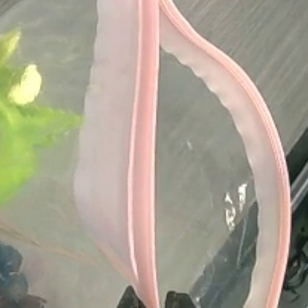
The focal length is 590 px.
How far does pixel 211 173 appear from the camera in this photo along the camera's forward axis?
1.724 feet

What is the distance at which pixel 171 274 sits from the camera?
0.505 meters

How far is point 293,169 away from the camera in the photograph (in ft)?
1.977

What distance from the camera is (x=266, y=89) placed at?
0.569m

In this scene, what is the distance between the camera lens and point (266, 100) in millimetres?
570

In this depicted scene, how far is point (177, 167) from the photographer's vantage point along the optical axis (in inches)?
19.70

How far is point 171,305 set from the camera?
12.3cm
